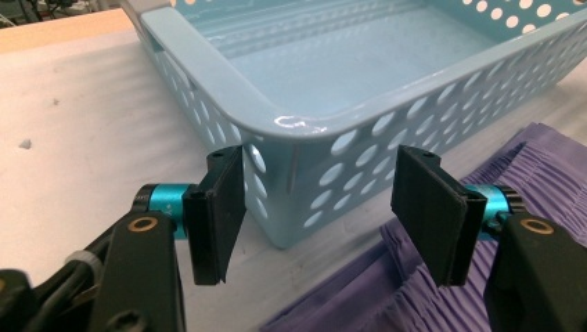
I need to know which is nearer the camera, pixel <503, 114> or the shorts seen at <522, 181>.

The shorts seen at <522, 181> is nearer.

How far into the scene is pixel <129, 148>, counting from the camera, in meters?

Approximately 0.157m.

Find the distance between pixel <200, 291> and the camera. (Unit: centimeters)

Estimated at 11.6cm.

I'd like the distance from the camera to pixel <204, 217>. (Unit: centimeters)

Depth: 6.8cm.

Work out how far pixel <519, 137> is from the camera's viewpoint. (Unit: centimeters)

Pixel <519, 137> sits about 18.9cm away.

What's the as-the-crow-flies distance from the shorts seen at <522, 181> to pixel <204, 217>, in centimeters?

I get 13.5cm.

